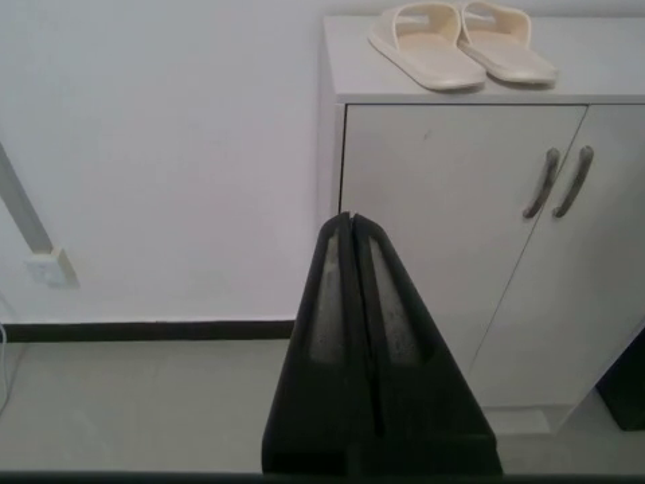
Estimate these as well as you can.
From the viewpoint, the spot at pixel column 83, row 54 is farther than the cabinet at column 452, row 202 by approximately 11 centimetres.
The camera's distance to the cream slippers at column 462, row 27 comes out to 41 centimetres.
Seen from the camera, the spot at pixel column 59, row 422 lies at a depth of 77 centimetres.
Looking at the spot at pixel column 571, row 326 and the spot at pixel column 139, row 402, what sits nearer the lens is the spot at pixel column 571, row 326.
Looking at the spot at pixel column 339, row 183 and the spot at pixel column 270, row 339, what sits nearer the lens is the spot at pixel column 339, row 183.
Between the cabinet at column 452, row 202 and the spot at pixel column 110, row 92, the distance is 46 centimetres.
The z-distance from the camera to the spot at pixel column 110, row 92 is 57 centimetres.
